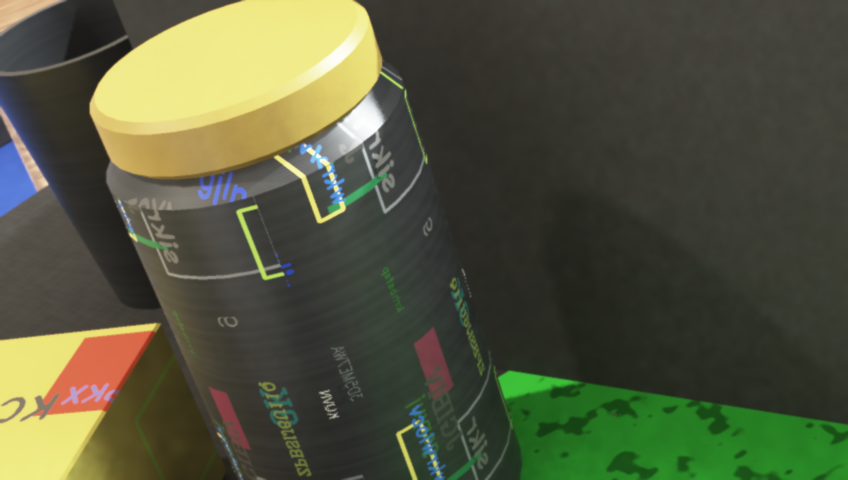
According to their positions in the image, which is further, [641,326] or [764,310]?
[641,326]

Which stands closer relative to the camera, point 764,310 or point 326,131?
point 326,131

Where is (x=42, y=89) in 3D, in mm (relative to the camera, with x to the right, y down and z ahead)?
(-127, -50, 514)

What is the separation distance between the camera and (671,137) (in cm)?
38.5

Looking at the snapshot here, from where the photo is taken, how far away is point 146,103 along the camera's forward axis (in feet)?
1.15

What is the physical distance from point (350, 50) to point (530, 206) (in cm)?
9.7

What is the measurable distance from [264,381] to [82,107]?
0.608 ft

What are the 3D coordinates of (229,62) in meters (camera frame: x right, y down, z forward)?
(-0.045, -0.041, 0.358)

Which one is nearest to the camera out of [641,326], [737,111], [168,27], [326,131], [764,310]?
[326,131]

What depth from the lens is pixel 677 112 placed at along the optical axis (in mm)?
380

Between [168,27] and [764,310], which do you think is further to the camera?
[168,27]

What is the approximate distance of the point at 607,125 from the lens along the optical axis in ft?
1.29

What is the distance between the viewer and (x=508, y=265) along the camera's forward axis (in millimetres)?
445

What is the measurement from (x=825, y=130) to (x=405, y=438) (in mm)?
125

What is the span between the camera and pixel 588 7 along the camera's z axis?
1.236ft

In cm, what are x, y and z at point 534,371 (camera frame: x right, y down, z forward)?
(3.3, 4.0, 46.5)

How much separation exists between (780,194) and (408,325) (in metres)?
0.10

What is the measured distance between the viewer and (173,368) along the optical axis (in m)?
0.45

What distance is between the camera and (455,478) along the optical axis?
1.285 ft

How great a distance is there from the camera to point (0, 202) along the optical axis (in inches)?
95.23

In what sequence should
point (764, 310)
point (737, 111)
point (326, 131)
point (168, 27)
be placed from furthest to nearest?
point (168, 27), point (764, 310), point (737, 111), point (326, 131)

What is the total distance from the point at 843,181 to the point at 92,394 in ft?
0.67

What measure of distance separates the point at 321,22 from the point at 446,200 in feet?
0.31
